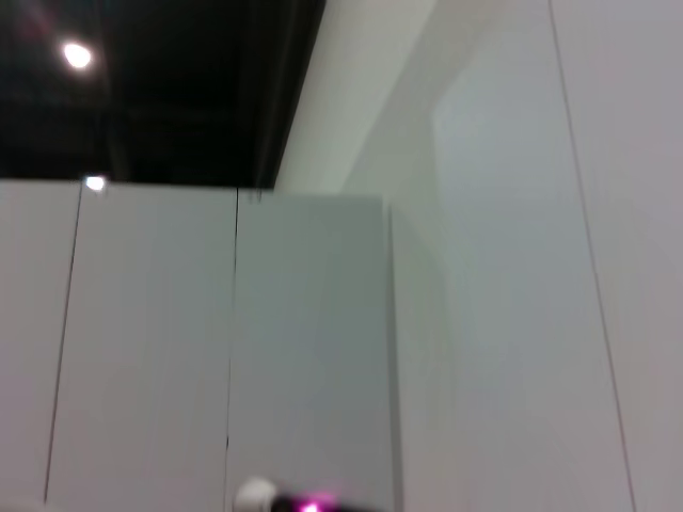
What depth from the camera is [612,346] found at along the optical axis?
0.670m

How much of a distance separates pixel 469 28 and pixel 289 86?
1590mm

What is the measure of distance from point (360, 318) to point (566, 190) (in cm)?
69.6

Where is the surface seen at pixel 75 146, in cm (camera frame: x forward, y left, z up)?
(372.8, 156.4, 64.1)

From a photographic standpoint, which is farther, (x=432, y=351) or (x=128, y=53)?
(x=128, y=53)

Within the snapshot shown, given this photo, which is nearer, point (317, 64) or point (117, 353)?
point (117, 353)

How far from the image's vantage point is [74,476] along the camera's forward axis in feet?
4.049

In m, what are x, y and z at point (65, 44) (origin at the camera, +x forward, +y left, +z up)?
(3.083, 1.337, 1.014)

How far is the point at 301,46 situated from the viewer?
93.02 inches

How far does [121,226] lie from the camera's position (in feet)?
4.420

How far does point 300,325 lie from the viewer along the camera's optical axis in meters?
1.360

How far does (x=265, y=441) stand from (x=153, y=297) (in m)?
0.370

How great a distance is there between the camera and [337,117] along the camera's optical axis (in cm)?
191.7

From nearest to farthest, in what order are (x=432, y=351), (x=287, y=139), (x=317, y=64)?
(x=432, y=351), (x=317, y=64), (x=287, y=139)

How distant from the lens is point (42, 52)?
3.135 m

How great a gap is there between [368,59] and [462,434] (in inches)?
38.90

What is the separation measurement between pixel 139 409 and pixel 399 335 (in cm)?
53.6

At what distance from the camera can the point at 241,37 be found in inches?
119.37

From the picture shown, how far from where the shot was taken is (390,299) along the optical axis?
1.400 meters

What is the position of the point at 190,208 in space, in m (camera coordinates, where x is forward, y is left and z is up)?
(1.380, 0.337, 0.107)

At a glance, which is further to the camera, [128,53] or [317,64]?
[128,53]

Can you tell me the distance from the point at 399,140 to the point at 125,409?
0.774 m

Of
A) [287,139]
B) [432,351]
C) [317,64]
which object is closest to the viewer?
[432,351]
